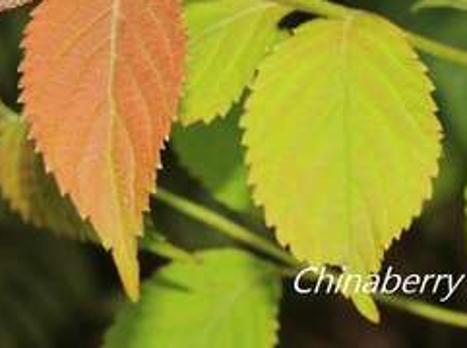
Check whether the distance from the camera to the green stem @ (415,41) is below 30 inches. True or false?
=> true
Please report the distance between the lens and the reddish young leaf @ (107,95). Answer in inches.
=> 14.3 inches
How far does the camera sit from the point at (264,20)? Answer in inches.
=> 16.4 inches
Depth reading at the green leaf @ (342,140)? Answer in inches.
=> 15.1 inches
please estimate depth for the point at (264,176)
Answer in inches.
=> 15.1 inches
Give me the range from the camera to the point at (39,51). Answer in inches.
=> 14.4 inches
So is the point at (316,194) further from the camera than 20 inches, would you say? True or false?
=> false
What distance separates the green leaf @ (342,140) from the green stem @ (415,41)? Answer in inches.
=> 1.3 inches
